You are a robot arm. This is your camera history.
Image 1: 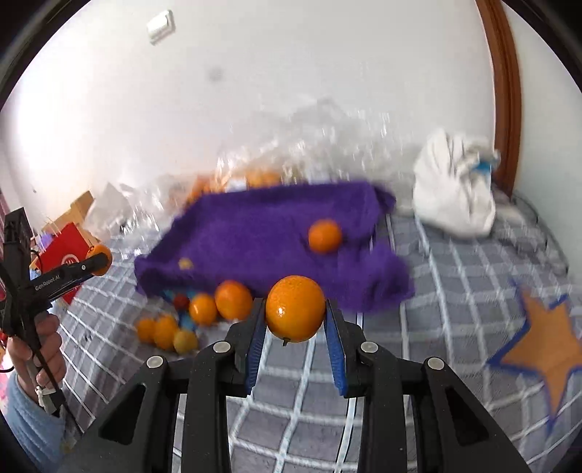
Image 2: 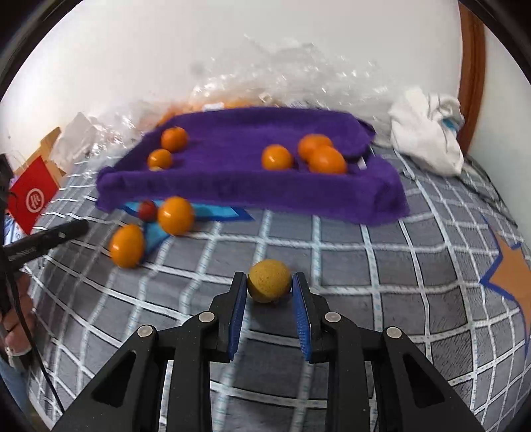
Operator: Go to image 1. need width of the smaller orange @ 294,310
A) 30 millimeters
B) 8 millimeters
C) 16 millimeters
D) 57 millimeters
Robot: A) 30 millimeters
